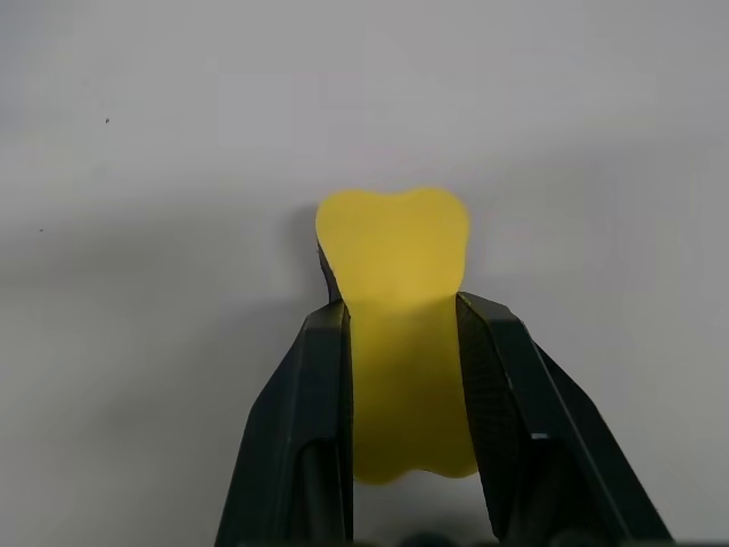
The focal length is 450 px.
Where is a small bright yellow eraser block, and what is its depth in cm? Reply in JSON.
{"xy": [399, 342], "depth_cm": 9.3}
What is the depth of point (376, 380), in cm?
9.0
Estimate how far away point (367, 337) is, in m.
0.092
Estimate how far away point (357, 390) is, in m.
0.089
